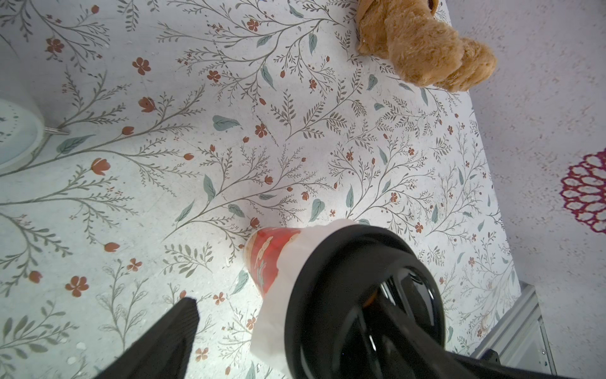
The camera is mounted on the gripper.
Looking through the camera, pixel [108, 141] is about 20.8 centimetres away.
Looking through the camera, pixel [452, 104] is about 40.2 centimetres away.
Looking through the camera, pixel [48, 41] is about 19.6 centimetres away.
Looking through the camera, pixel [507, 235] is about 50.7 centimetres away.
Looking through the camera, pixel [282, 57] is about 28.1 centimetres away.
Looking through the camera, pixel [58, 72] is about 19.7 centimetres away.
